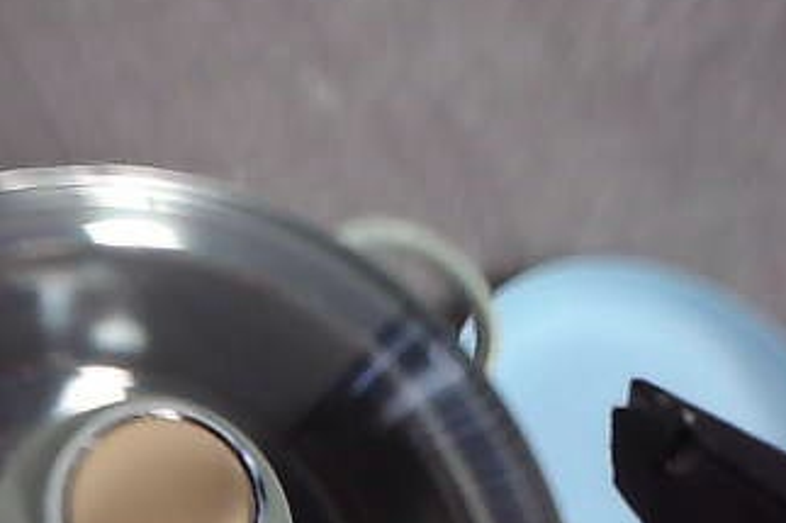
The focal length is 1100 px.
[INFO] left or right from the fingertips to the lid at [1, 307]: left
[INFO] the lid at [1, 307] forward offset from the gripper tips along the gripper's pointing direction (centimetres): 17.1
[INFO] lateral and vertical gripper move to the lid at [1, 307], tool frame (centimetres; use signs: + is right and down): [-7.1, 6.9]
